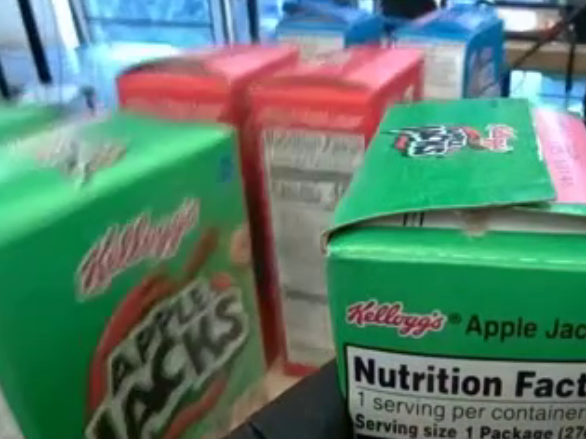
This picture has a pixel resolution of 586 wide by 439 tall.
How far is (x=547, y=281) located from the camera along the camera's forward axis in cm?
6.9

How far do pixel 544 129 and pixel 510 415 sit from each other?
0.169 ft

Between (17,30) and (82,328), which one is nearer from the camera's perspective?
(82,328)

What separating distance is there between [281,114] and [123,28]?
503.1cm

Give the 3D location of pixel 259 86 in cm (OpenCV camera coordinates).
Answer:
(-1.0, -4.5, 21.7)

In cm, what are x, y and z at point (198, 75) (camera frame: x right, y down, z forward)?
(-3.1, -4.9, 22.3)

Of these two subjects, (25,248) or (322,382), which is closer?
(322,382)

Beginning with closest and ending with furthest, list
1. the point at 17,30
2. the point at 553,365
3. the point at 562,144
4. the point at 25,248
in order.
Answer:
the point at 553,365
the point at 562,144
the point at 25,248
the point at 17,30

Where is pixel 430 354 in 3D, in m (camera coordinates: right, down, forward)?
(0.018, 0.018, 0.077)

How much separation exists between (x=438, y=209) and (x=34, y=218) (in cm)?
7.6

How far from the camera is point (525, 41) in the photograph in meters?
1.90

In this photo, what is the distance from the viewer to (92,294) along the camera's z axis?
130 millimetres

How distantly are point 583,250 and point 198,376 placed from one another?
0.377 feet

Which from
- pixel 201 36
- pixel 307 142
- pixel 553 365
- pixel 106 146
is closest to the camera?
pixel 553 365

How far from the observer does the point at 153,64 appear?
234mm

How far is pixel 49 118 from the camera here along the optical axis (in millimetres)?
174

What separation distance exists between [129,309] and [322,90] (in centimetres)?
10.1

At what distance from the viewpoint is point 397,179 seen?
88 millimetres

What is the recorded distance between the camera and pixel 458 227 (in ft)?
0.25

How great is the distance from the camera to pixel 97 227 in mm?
130

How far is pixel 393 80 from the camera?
21.7cm

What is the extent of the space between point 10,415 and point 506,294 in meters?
0.10

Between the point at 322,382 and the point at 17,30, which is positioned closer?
the point at 322,382
